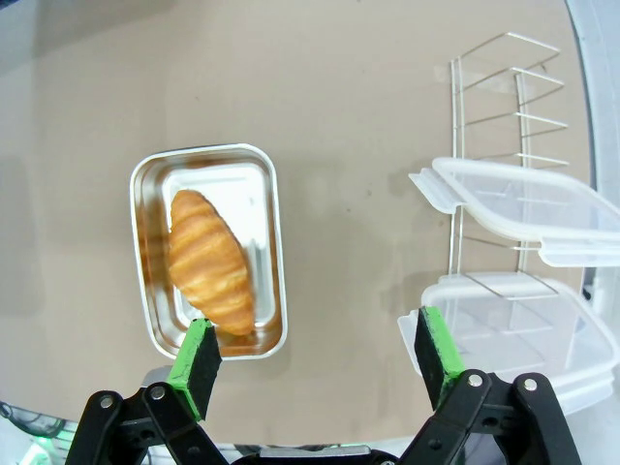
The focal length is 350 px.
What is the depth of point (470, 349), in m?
0.25
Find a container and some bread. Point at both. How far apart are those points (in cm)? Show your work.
Container: at (233, 174), depth ≈ 32.7 cm
Bread: at (209, 271), depth ≈ 29.6 cm
Difference across the image ≈ 9.0 cm
Depth difference = 32.7 - 29.6 = 3.1 cm
Straight-line distance = √(difference across the image² + depth difference²) = √(9.0² + 3.1²) = 9.5 cm
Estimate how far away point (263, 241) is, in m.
0.34
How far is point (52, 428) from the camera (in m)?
0.50
